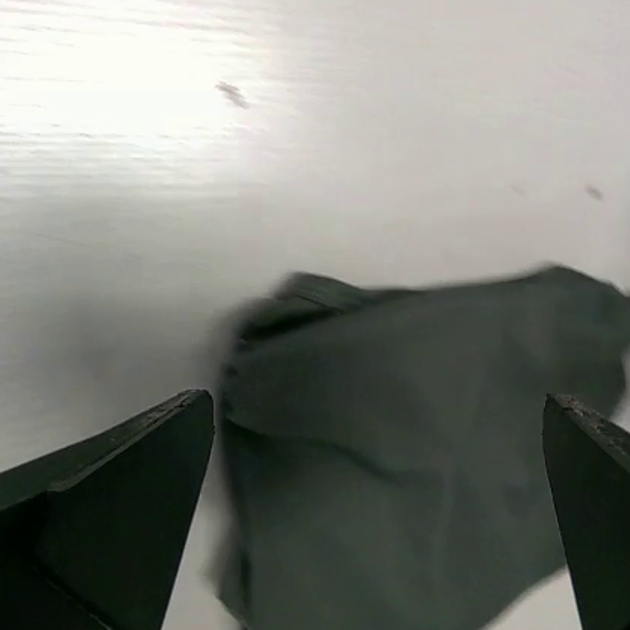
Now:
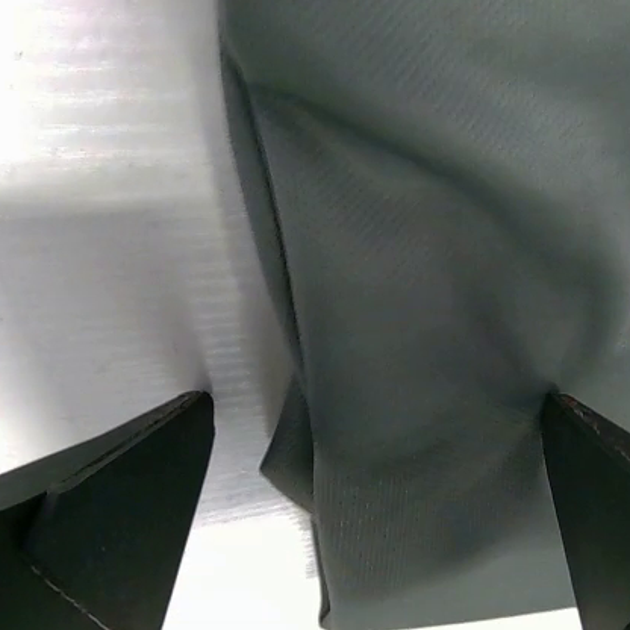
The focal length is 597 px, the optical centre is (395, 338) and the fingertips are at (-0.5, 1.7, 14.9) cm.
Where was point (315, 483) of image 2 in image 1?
[252, 567]
